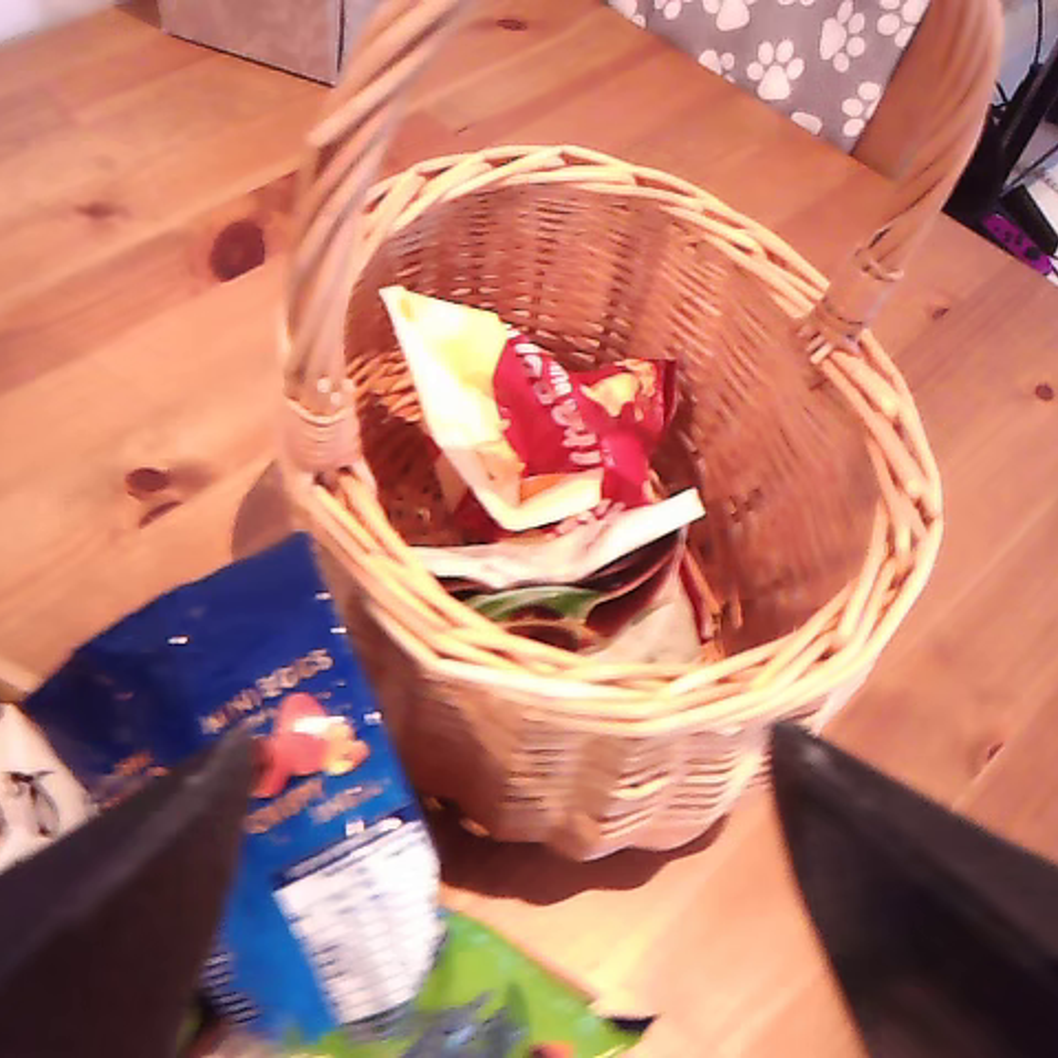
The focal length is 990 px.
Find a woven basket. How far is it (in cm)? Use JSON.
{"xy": [602, 254], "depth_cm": 36.0}
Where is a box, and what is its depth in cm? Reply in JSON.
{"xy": [305, 38], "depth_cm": 53.4}
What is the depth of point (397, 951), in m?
0.215
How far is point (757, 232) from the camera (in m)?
0.326
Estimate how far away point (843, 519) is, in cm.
30.7
